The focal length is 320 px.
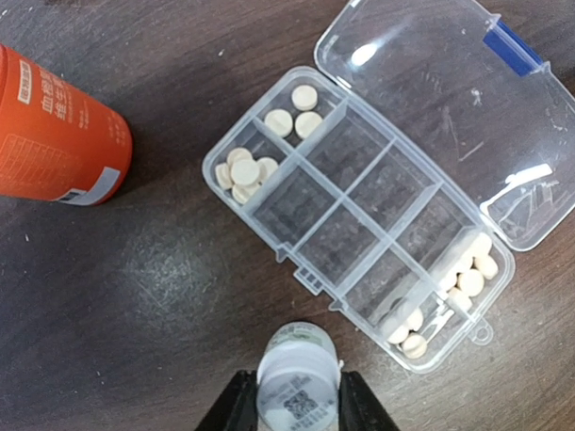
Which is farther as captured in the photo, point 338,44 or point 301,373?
point 338,44

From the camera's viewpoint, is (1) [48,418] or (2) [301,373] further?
(1) [48,418]

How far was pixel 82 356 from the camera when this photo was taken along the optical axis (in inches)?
5.65

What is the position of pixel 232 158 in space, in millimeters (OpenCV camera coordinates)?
(-23, -24, 131)

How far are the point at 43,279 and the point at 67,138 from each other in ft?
0.344

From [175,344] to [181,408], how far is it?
0.037m

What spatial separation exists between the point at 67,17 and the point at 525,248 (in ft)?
1.026

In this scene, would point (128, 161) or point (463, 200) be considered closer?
point (463, 200)

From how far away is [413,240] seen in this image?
0.408 feet

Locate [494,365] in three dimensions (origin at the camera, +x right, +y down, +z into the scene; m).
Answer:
(0.102, 0.074, 0.122)

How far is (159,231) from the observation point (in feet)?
0.468

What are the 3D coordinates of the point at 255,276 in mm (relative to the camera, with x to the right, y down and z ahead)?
(-14, 27, 137)

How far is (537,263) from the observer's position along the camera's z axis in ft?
0.404

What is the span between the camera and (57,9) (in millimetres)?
166

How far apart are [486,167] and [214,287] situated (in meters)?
0.139

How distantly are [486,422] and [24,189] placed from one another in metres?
0.239

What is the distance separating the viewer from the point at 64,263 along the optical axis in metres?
0.148

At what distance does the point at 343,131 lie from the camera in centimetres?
13.1

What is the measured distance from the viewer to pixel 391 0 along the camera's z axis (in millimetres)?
139

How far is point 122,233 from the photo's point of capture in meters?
0.145

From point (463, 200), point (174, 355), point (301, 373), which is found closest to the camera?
point (301, 373)

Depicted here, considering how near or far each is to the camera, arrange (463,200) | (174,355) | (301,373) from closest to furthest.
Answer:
1. (301,373)
2. (463,200)
3. (174,355)

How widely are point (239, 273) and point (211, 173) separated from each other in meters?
0.045
